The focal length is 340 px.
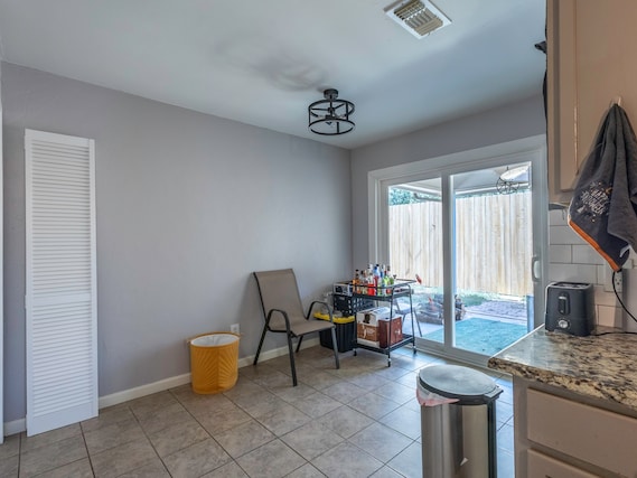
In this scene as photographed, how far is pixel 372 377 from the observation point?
9.81 feet

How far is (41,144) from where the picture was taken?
2229mm

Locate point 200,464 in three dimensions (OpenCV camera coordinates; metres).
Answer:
(-0.66, 1.26, 1.89)

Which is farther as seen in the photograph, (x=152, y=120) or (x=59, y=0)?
(x=152, y=120)

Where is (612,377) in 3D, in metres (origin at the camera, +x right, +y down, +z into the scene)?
(0.77, 0.36, 0.87)

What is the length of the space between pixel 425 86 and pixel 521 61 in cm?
64

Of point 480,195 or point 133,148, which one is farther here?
point 480,195

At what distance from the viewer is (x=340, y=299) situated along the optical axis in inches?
153

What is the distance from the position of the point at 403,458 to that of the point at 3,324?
2.58 m

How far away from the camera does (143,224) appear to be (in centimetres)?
273

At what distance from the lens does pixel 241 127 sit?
3.33 m

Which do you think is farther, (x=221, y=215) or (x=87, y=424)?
(x=221, y=215)

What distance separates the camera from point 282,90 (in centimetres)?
264

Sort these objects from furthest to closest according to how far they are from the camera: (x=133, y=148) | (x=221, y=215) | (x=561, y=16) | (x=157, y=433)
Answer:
(x=221, y=215), (x=133, y=148), (x=157, y=433), (x=561, y=16)

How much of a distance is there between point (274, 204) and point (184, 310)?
137 centimetres

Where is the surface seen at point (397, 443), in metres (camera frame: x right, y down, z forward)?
(0.49, 1.25, 2.05)

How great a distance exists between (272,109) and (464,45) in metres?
1.61

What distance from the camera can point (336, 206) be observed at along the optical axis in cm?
418

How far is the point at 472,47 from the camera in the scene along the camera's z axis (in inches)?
82.5

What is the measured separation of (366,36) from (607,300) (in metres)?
1.80

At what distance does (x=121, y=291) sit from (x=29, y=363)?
675 mm

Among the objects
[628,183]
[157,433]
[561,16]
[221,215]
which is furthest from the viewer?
[221,215]

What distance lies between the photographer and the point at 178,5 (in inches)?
67.7
